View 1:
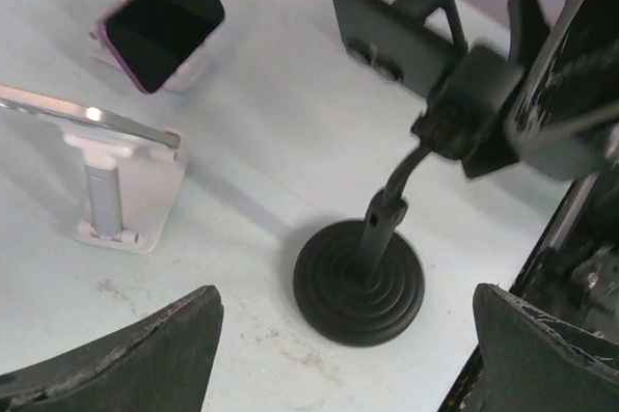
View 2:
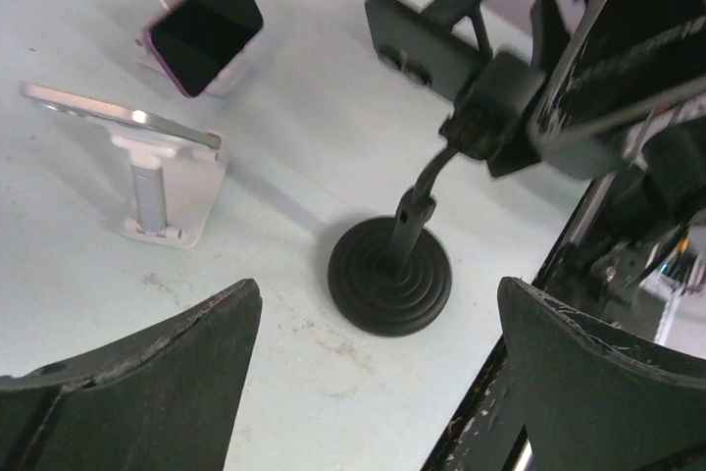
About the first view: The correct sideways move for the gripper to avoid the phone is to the right.
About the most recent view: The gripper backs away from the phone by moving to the right.
